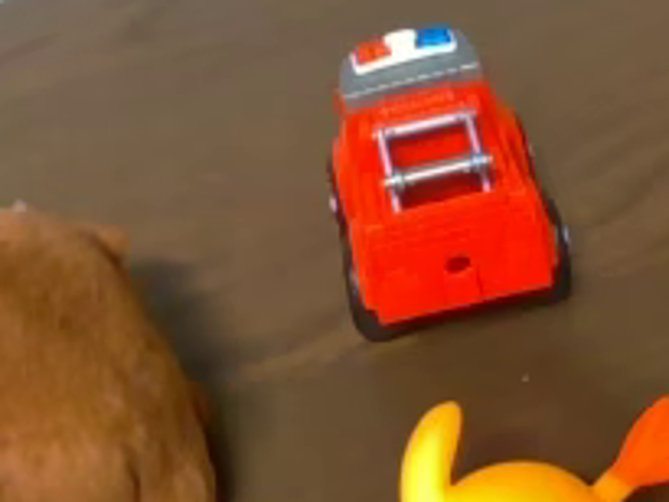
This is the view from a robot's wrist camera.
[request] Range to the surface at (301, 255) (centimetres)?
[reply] That's 35.7 centimetres.
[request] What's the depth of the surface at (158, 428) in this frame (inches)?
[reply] Depth: 10.1 inches.
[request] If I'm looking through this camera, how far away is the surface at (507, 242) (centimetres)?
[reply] It's roughly 28.2 centimetres from the lens.
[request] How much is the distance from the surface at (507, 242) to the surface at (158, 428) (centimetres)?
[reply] 10.3 centimetres or so.
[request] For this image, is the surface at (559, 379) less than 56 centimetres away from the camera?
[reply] yes
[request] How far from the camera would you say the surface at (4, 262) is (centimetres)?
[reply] Estimated at 25.4 centimetres.
